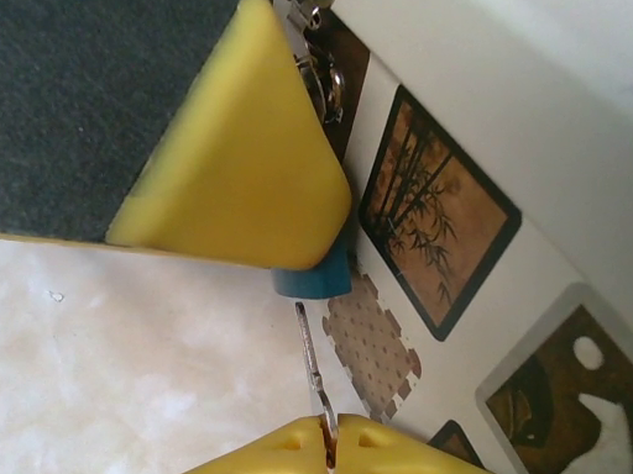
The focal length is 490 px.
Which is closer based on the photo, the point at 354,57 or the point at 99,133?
the point at 99,133

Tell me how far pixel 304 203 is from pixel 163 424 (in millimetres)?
114

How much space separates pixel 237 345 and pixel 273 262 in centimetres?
10.2

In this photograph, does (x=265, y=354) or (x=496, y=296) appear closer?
(x=496, y=296)

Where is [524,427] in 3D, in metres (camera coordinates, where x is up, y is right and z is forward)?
(-0.025, 0.028, 0.062)

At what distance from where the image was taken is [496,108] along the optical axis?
0.057 meters

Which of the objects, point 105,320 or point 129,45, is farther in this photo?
point 105,320

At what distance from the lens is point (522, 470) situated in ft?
0.209

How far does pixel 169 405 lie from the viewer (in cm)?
15.9

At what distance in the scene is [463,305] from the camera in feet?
0.226

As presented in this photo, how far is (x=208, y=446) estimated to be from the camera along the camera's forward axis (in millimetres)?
150

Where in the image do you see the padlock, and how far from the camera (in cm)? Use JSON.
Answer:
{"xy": [313, 280], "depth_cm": 9.0}

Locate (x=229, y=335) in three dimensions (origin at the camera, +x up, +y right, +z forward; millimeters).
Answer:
(-35, -31, 172)

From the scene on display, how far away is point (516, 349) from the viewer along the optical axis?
6.1 cm

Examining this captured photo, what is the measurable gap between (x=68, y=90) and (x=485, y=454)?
0.238 ft

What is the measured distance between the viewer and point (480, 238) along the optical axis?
0.063 meters

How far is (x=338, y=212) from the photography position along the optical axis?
0.084 m

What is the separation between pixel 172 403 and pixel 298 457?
10.0 centimetres
